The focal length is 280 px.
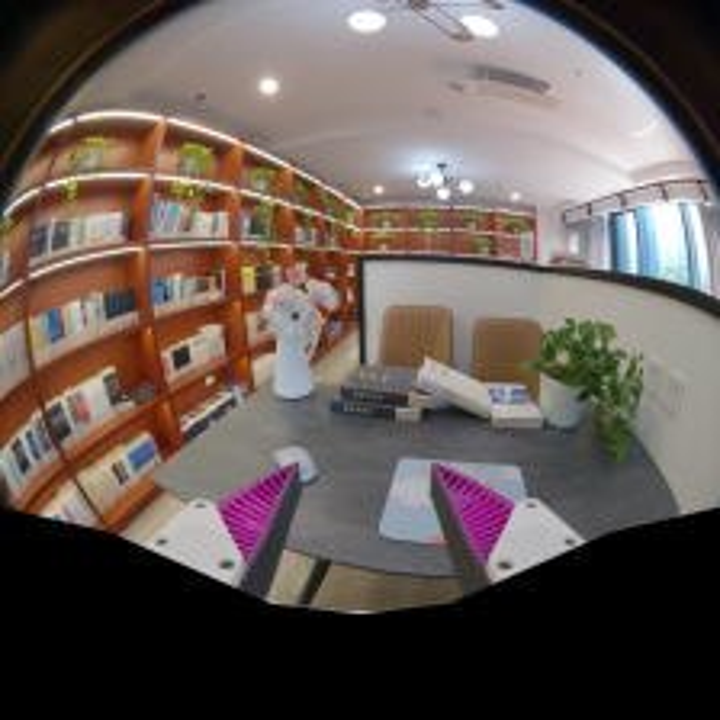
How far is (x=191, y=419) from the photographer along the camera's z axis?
1679mm

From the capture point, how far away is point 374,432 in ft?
2.06

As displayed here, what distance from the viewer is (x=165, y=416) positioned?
136.3cm

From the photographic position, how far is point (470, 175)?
2.71 meters

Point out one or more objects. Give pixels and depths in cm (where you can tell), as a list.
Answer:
- white pot (560, 403): 56.0 cm
- pale grey rectangular mouse mat (429, 496)
- white figure-like statue (297, 332): 70.7 cm
- round dark grey worktop (580, 483): 37.4 cm

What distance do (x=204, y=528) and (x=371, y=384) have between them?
0.66 meters

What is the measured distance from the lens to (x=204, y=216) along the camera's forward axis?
152.6 centimetres

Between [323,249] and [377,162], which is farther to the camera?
[323,249]

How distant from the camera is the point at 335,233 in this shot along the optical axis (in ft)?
12.57

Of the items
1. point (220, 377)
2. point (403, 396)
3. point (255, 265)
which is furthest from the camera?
point (255, 265)

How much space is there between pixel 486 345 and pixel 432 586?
109.2cm

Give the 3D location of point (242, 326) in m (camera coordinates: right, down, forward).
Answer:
(-0.903, -0.251, 2.010)

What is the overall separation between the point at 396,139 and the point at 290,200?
120.9 centimetres

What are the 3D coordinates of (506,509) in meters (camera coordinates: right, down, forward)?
(0.060, 0.062, 0.092)

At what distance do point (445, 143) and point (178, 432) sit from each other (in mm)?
3087

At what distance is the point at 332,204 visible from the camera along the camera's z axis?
3533 mm

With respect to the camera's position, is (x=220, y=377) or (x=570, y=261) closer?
(x=570, y=261)

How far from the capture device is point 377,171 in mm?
2888
